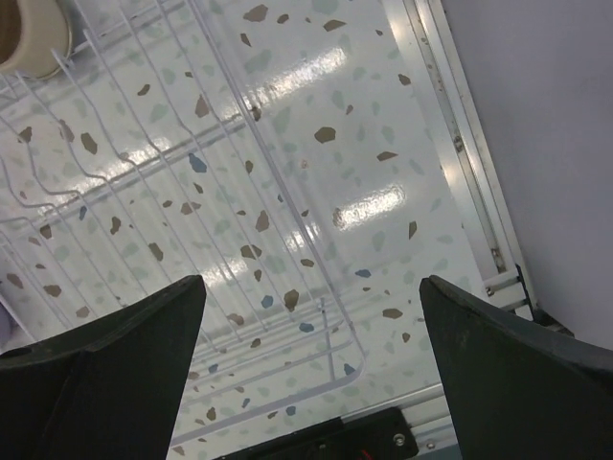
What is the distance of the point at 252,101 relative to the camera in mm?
338

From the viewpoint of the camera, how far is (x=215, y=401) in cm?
44.4

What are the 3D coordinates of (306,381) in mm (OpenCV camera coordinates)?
(-8, 167, 432)

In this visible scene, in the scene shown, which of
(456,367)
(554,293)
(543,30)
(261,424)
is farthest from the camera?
(261,424)

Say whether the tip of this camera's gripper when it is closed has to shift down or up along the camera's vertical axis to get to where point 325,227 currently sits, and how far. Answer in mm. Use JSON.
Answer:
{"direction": "up", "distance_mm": 26}

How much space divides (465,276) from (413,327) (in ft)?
0.254

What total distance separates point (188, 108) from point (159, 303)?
0.906 ft

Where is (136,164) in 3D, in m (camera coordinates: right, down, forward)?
(-0.170, -0.068, 0.358)

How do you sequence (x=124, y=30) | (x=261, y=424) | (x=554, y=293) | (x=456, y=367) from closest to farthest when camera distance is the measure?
1. (x=456, y=367)
2. (x=124, y=30)
3. (x=554, y=293)
4. (x=261, y=424)

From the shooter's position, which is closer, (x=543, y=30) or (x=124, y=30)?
(x=543, y=30)

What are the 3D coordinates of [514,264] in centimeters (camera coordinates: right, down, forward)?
(21.6, 3.1, 40.3)

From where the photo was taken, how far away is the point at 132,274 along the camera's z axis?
39.3 cm

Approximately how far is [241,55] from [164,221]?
6.88 inches

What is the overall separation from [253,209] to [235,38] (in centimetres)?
15.1

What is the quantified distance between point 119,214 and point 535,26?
37.9cm

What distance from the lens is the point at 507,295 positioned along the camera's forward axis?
1.347 ft

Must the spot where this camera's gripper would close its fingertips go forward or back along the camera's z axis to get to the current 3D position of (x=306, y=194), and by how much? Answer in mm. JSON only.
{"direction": "forward", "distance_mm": 213}

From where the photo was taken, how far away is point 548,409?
0.225 ft

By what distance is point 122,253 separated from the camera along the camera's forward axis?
15.27 inches

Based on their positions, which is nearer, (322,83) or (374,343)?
(322,83)

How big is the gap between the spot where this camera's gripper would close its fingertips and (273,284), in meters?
0.249

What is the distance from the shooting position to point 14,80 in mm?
337

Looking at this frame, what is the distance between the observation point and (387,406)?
1.442 ft

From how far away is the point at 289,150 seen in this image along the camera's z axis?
0.350 meters

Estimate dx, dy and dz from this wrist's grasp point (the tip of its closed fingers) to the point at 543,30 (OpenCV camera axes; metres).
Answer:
(0.143, -0.145, 0.080)

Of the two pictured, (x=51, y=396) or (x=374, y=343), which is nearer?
(x=51, y=396)

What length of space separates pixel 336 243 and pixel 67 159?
273 mm
